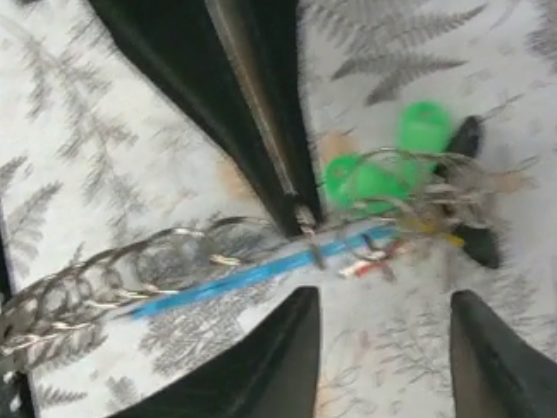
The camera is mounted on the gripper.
Q1. Pixel (260,6) — depth? In cm, please. Answer in a sentence.
A1. I'd estimate 14.4cm.

Q2. Let me check the distance from pixel (282,23) to pixel (485,350). In cm, please. Tell me briefly.
A2. Estimated: 8.4cm.

Q3. How far would I have to move to get from pixel (186,303) to pixel (71,203) in a straight line? In cm, please. Answer in a sentence.
A3. The distance is about 6.9cm.

Q4. I want to know how far pixel (260,6) is from pixel (528,62). In cm, please. Tell me briefly.
A4. Roughly 19.3cm in a straight line.

Q5. Pixel (528,62) is how far from the camera? In cm, please. Answer in a sentence.
A5. That's 29.5cm.

Q6. Let me know the depth of pixel (71,203). In cm, please. Tell me briefly.
A6. 32.0cm.

Q7. depth from camera for pixel (186,303)
In cm, please. Tell me briefly.
A7. Approximately 31.2cm.

